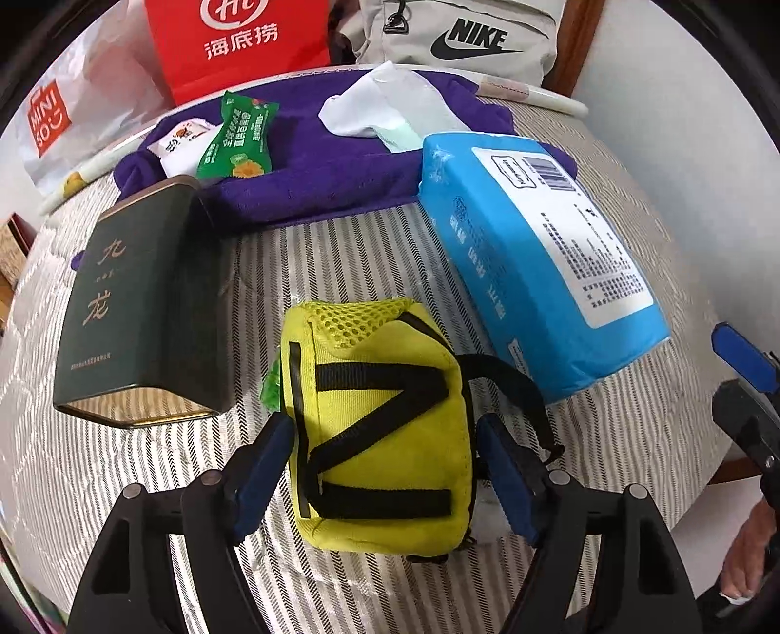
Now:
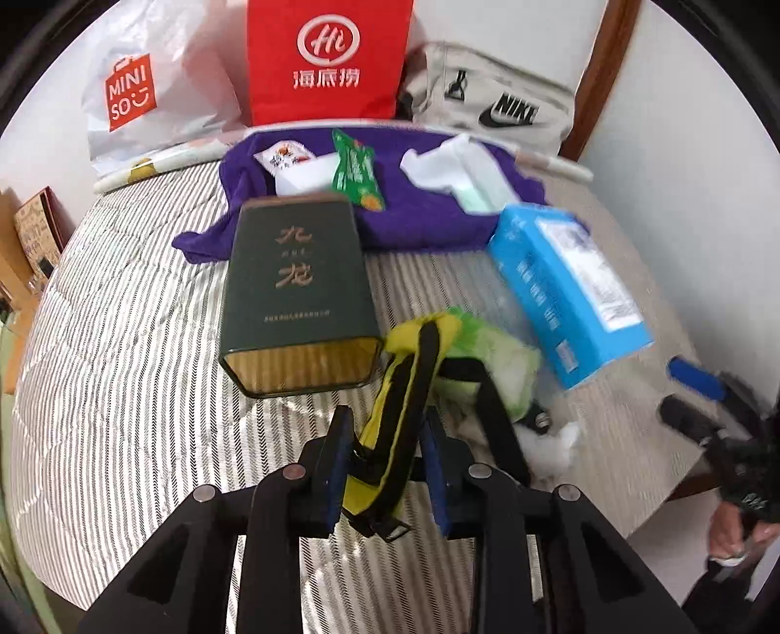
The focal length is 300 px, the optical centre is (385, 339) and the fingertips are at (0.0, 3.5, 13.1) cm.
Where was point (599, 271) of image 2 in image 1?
[582, 222]
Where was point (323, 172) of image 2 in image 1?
[201, 147]
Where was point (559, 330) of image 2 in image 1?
[508, 320]
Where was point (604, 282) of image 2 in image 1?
[589, 240]
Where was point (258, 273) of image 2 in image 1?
[78, 308]
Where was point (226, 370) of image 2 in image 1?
[81, 413]
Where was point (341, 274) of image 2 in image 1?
[135, 298]
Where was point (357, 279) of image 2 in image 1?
[145, 304]
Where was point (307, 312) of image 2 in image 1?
[95, 357]
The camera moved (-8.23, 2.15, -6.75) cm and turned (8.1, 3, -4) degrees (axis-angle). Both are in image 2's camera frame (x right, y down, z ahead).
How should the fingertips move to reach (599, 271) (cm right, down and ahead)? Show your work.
Match in image 1: (582, 222)
Lens distortion: too large to triangulate
Depth by eye ≈ 20.3 cm
Right of the camera ≈ 18.3 cm
Down from the camera ≈ -5.7 cm
Offset = (right, down, depth) - fingertips = (18.3, -5.7, 20.3) - (0.0, 3.5, 13.1) = (18.3, -9.2, 7.2) cm
Between the fingers? no
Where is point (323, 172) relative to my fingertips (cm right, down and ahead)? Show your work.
Match in image 1: (201, 147)
Lens distortion: too large to triangulate
Depth by eye ≈ 24.5 cm
Right of the camera ≈ -5.8 cm
Down from the camera ≈ -15.6 cm
Offset = (right, down, depth) - fingertips = (-5.8, -15.6, 24.5) - (0.0, 3.5, 13.1) = (-5.8, -19.1, 11.4) cm
Between the fingers? no
